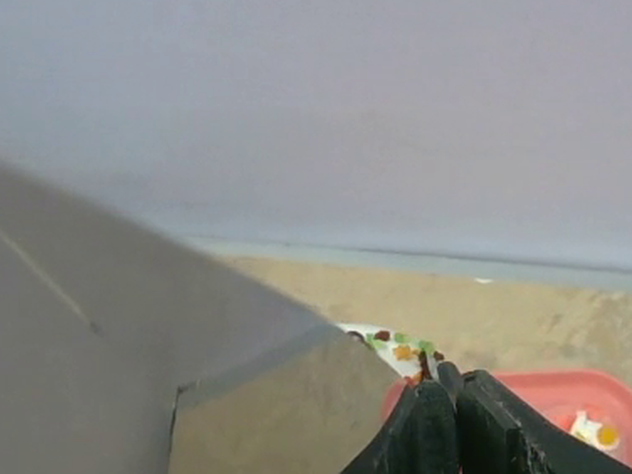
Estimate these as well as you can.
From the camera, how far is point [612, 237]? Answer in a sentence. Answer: Measured from the camera, point [612, 237] is 510 mm away.
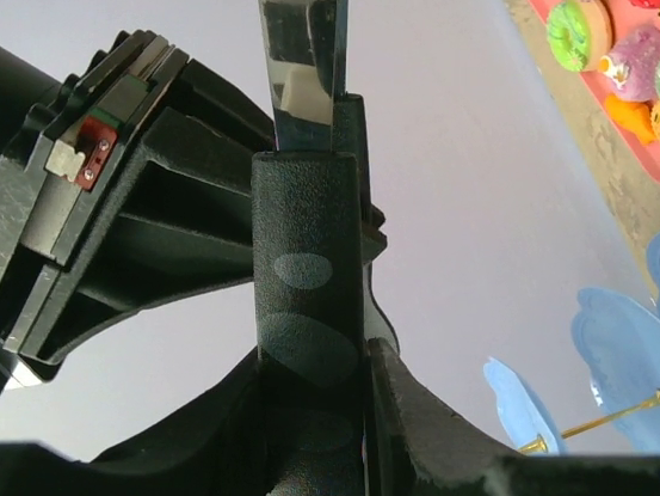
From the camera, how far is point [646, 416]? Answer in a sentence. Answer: Measured from the camera, point [646, 416] is 394 mm away.
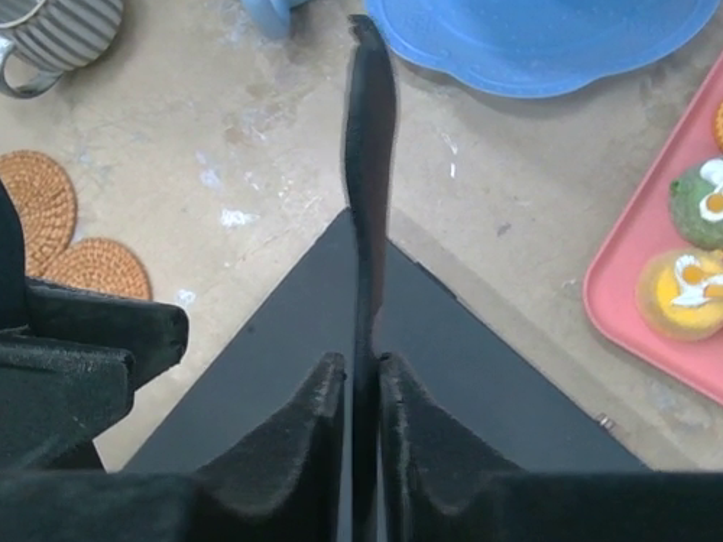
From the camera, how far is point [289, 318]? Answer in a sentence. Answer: Measured from the camera, point [289, 318] is 396 mm away.
